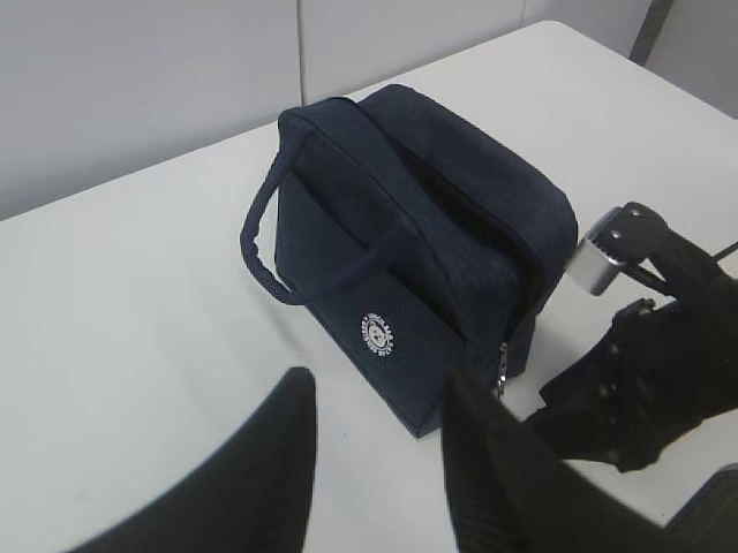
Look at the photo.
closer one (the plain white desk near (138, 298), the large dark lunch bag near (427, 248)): large dark lunch bag
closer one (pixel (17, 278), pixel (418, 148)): pixel (418, 148)
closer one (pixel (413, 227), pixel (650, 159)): pixel (413, 227)
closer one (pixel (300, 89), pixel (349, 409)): pixel (349, 409)
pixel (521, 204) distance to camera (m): 0.363
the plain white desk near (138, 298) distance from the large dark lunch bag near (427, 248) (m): 0.306
